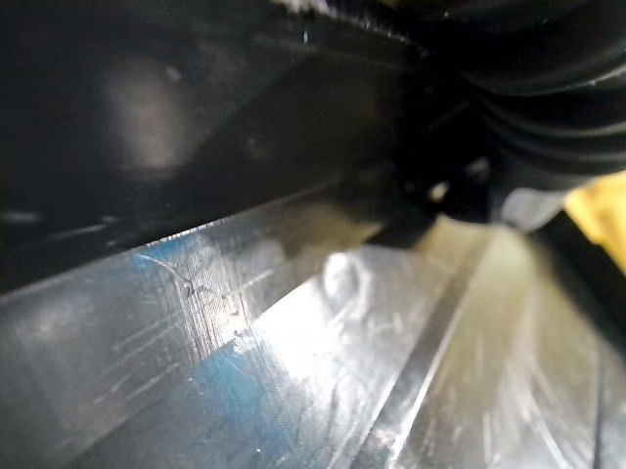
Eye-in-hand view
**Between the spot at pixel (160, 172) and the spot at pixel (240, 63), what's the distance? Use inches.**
around 1.0 inches

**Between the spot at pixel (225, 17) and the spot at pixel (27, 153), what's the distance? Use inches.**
around 1.4 inches

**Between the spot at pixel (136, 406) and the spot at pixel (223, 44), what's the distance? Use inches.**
around 2.2 inches

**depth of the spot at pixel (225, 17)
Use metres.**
around 0.046 metres

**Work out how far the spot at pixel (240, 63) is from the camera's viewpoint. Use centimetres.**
around 4.4 centimetres

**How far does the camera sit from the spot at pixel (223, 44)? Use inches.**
around 1.6 inches

